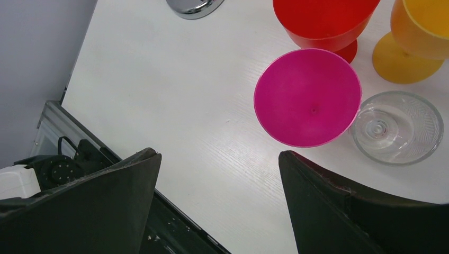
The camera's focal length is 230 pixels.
Does shifting the gripper leftward increase its distance from the yellow goblet?
[1] No [2] Yes
2
From the camera's view, does the pink cup at pixel (307,93) sit left or right of the gripper?
[1] left [2] right
2
Which horizontal direction, as seen in the wrist camera image, should the red cup at pixel (324,24) be moved so it's aligned with the gripper?
[1] left [2] right
1
Vertically in the image, from the pink cup at pixel (307,93) to the red cup at pixel (324,24): up or down?
[1] up [2] down
1
In the wrist camera image, which vertical direction is the yellow goblet from the pink cup at pixel (307,93)? Select down or up.
[1] up [2] down
1
